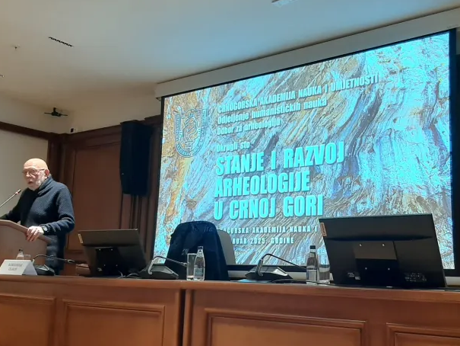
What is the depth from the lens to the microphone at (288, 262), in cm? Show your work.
Edge pixels: (256, 273), (298, 264)
True span across the view ≈ 22.4 cm
Apparent span = √((298 − 256)² + (273 − 264)²) = 43 px
Focal length ≈ 590 px
Distance from the camera = focal length × true span ÷ apparent span = 590 × 22.4 ÷ 43 = 307.3 cm
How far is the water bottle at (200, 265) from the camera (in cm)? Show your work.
Edge pixels: (200, 246), (198, 281)
True span across the view ≈ 17.6 cm
Apparent span = √((200 − 198)² + (281 − 246)²) = 35 px
Distance from the camera = focal length × true span ÷ apparent span = 590 × 17.6 ÷ 35 = 296.7 cm
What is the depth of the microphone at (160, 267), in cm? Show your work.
Edge pixels: (146, 266), (185, 268)
True span across the view ≈ 21.6 cm
Apparent span = √((185 − 146)² + (268 − 266)²) = 39 px
Distance from the camera = focal length × true span ÷ apparent span = 590 × 21.6 ÷ 39 = 326.8 cm
